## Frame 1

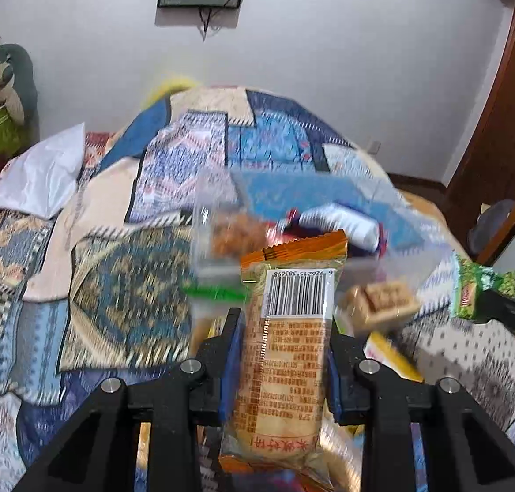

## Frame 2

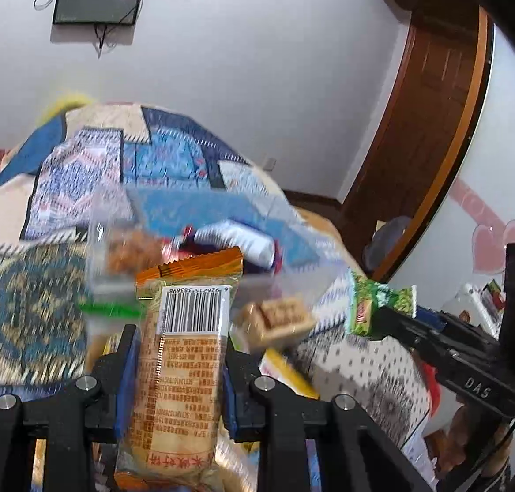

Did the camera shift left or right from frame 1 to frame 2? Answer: right
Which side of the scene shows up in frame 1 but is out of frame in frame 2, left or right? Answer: left
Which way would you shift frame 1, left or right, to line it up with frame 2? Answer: left
